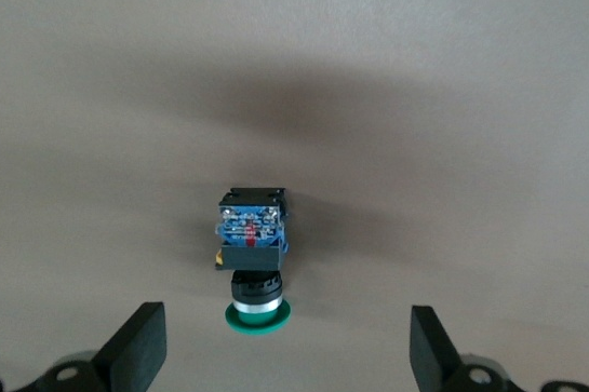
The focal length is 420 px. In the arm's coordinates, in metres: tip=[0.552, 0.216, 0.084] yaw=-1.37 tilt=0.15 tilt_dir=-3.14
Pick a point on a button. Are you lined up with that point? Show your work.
Button: at (255, 259)
Spot straight below the gripper: (304, 224)
Gap right in the picture ≈ -0.025 m
Gap up in the picture ≈ -0.008 m
Picture right, in the arm's axes = (cos(yaw), sin(yaw)) = (cos(-1.37), sin(-1.37)) = (0.199, -0.980)
Picture up, in the arm's axes = (-sin(yaw), cos(yaw)) = (0.980, 0.199)
Move = gap right × picture right + gap up × picture up = -0.025 × (0.199, -0.980) + (-0.008) × (0.980, 0.199) = (-0.013, 0.023) m
Goal = tip + move = (0.552, 0.216) + (-0.013, 0.023) = (0.539, 0.239) m
Length of the move = √((-0.013)² + 0.023²) = 0.026 m
Lined up (within 0.02 m)? 0.026 ≥ 0.02, so no
